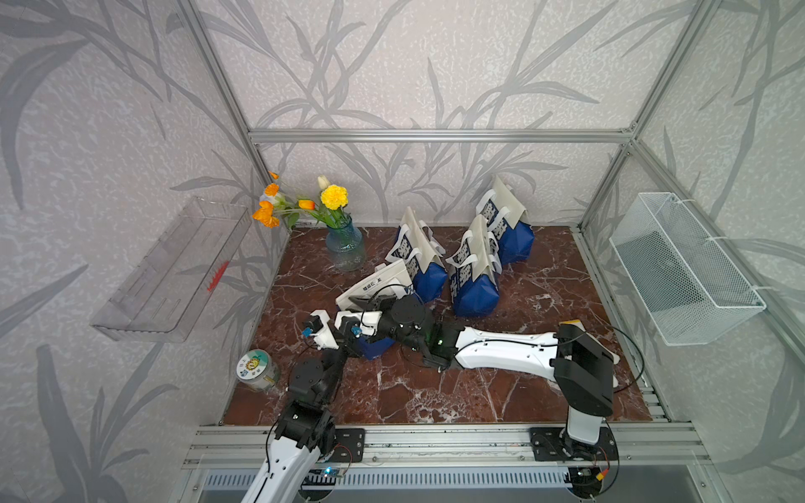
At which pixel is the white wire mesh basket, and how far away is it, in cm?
(699, 306), 61.6 cm
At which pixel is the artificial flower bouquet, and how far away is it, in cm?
(273, 204), 92.9 cm
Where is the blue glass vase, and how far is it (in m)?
(345, 248), 1.010 m
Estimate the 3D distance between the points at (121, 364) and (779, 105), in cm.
135.4
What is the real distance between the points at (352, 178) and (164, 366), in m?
0.75
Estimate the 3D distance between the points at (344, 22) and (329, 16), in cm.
3.6
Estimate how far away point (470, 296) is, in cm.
89.8
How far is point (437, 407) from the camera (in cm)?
81.1
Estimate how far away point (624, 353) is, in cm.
90.9
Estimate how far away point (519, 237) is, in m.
1.03
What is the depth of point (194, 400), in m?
0.77
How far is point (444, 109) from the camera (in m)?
0.92
